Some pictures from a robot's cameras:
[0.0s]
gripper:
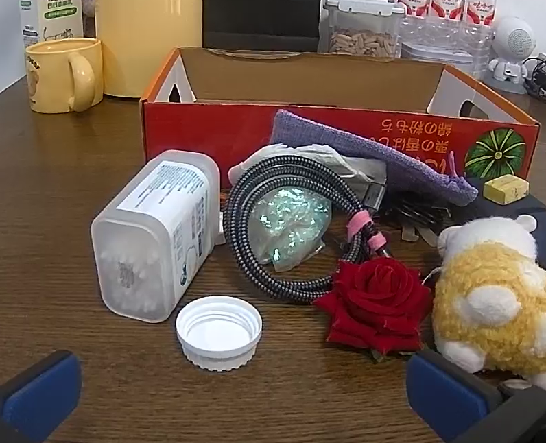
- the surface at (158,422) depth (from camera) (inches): 8.2
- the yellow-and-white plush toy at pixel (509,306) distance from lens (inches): 8.3
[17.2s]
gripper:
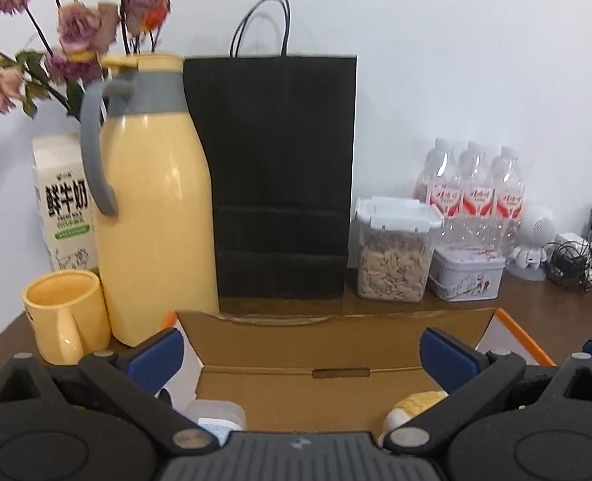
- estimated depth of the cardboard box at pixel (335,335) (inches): 13.6
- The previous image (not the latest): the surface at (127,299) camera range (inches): 10.1
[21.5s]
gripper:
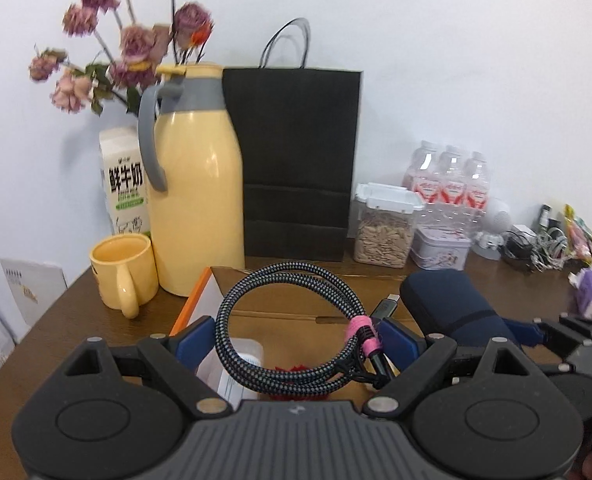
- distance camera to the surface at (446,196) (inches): 21.1
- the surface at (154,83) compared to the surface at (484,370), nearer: surface at (484,370)
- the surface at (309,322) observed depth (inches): 14.2
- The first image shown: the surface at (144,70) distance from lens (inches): 23.5
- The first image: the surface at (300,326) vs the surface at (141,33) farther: surface at (141,33)
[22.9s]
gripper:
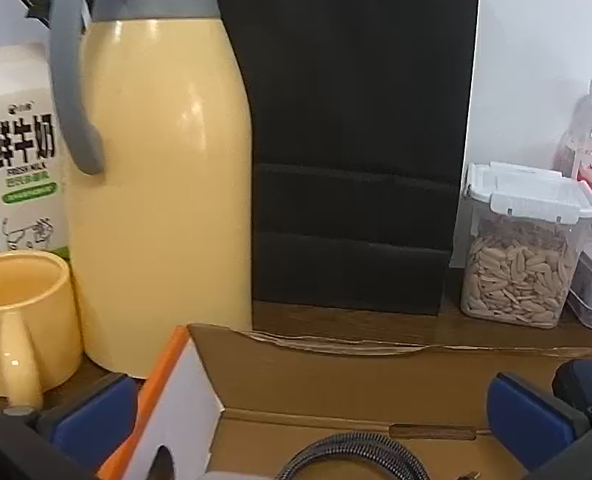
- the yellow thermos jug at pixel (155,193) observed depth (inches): 13.4
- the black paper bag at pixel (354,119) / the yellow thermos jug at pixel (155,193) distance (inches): 7.5
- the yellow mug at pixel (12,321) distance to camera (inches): 12.5
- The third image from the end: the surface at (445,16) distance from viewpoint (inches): 19.6
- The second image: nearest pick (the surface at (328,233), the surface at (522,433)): surface at (522,433)
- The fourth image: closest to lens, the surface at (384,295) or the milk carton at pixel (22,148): milk carton at pixel (22,148)
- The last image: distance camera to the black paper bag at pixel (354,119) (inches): 17.8
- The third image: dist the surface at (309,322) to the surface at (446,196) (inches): 15.3
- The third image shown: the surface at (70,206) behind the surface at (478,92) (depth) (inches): 5.1
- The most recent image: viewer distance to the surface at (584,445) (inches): 3.1
